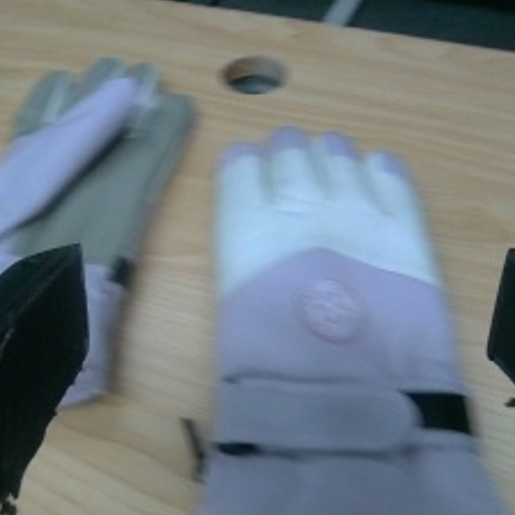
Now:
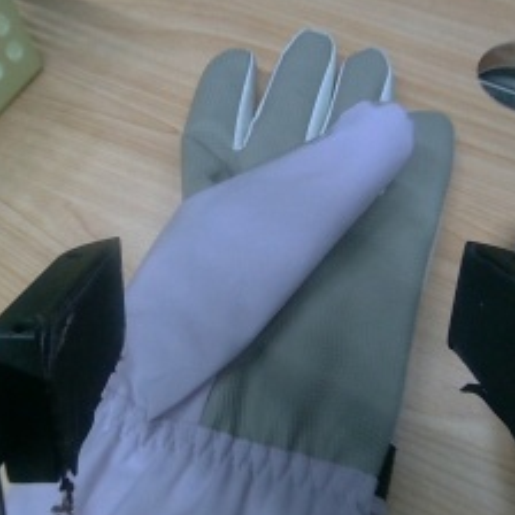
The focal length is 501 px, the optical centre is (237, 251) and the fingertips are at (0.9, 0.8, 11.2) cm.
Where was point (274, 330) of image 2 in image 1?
[58, 207]
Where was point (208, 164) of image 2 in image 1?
[25, 129]
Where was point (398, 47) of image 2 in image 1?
[172, 65]
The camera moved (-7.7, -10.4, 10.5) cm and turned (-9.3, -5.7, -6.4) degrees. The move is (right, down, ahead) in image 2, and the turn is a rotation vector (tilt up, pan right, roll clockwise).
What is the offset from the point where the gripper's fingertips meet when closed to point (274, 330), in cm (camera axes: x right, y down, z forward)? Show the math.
Match in image 1: (58, 207)
Lens distortion: small
With the camera's turn undone = (58, 207) rotated by (9.3, 5.7, 6.4) degrees = (118, 109)
Shift in y = 109 − 330 = -221 px
Pixels from centre = 109 − 251 = -142 px
Depth = (focal length × move down − pixels from centre × move ahead) / shift = (501 × (-10.4) − (-142) × 10.5) / (-221) = (-5210.4 − (-1491)) / (-221) = -3719.4 / (-221) = 16.8 cm
Right of the camera = (x − centre x) × depth / focal length = (274 − 237) × 16.8 / 501 = 1.2 cm
Down from the camera = (y − centre y) × depth / focal length = (330 − 251) × 16.8 / 501 = 2.6 cm
From the fingertips = (right, down, depth) − fingertips = (1.2, 2.6, 16.8) − (0.9, 0.8, 11.2) = (0.3, 1.8, 5.6) cm
Would the fingertips close on that exact spot? no
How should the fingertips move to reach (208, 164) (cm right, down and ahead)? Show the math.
Match in image 1: (25, 129)
Lens distortion: small
With the camera's turn undone = (25, 129) rotated by (9.3, 5.7, 6.4) degrees = (91, 24)
Shift in y = 24 − 164 = -140 px
Pixels from centre = 24 − 251 = -227 px
Depth = (focal length × move down − pixels from centre × move ahead) / shift = (501 × (-10.4) − (-227) × 10.5) / (-140) = (-5210.4 − (-2383.5)) / (-140) = -2826.9 / (-140) = 20.2 cm
Right of the camera = (x − centre x) × depth / focal length = (208 − 237) × 20.2 / 501 = -1.2 cm
Down from the camera = (y − centre y) × depth / focal length = (164 − 251) × 20.2 / 501 = -3.5 cm
From the fingertips = (right, down, depth) − fingertips = (-1.2, -3.5, 20.2) − (0.9, 0.8, 11.2) = (-2.1, -4.3, 9.0) cm
Would the fingertips close on that exact spot? no
